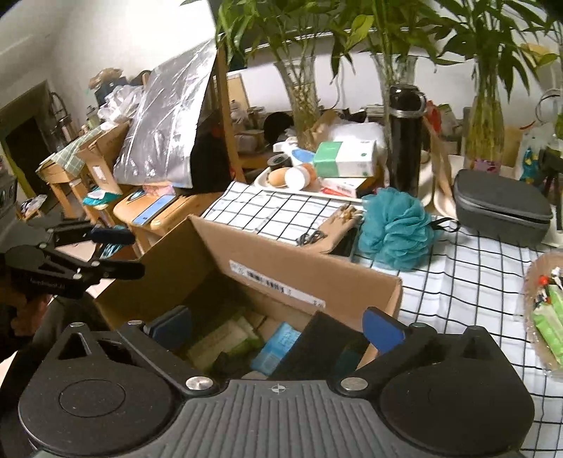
the point at <306, 31> distance from viewpoint ... 47.7 cm
camera-to-point at <223, 327> distance ... 34.8 cm
the point at <457, 268> z-depth ... 35.5 cm
